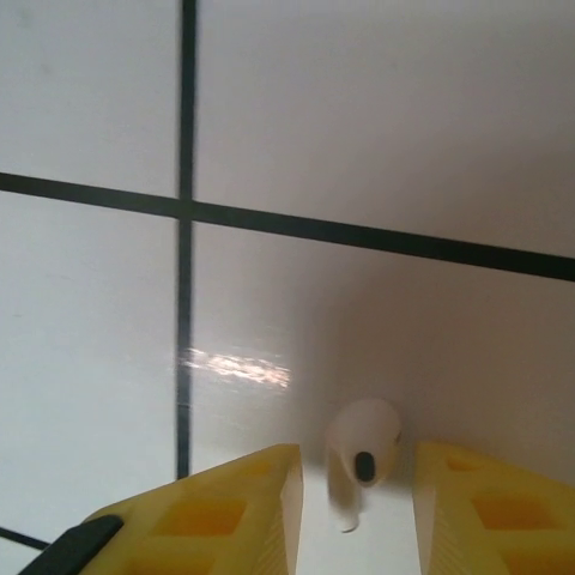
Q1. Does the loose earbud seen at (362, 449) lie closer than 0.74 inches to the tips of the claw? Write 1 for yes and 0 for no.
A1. 1

